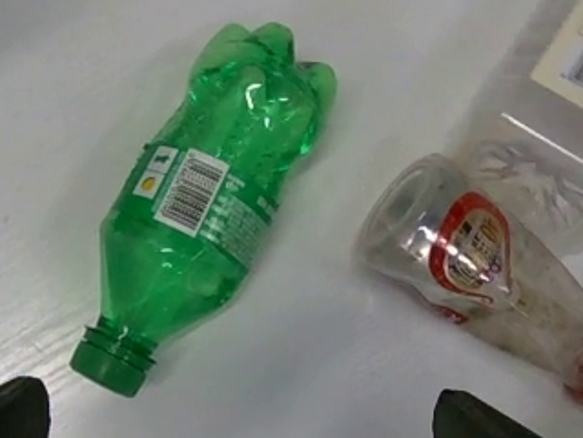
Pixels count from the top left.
Let's figure out how wide the green bottle seen at (212, 205) is. [cm] Tell me briefly. -> Probably around 5.8 centimetres.
The green bottle seen at (212, 205) — real length? [cm] Tell me briefly. -> Maybe 16.0 centimetres.
Straight-line distance, the green bottle seen at (212, 205) to the red-cap bottle seen at (503, 278)? [cm] Tell me briefly. -> Approximately 12.1 centimetres.
